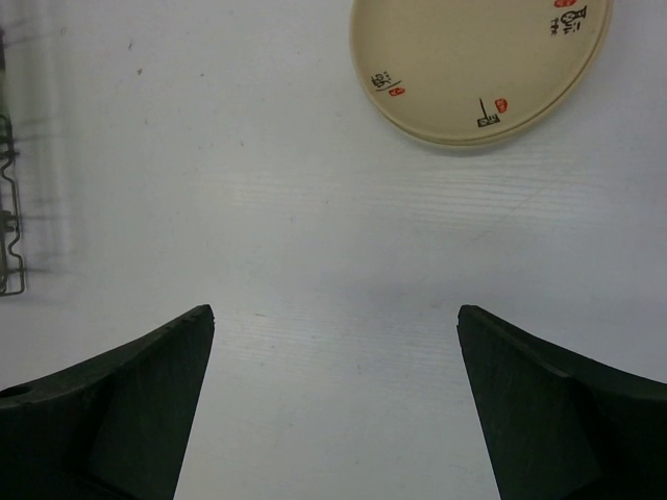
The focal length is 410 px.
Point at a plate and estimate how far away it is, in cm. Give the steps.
Pixel: (460, 72)
Edge pixels: (357, 73), (585, 73)
Size in pixels = 585 − 357 = 228 px
Actual size ≈ 14.2 cm
Depth = focal length × actual size / size in pixels = 410 × 14.2 / 228 = 25.5 cm
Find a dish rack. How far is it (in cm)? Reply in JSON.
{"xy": [13, 268], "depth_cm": 45.5}
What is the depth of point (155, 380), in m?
0.10
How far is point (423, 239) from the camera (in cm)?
30.2
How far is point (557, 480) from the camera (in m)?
0.08
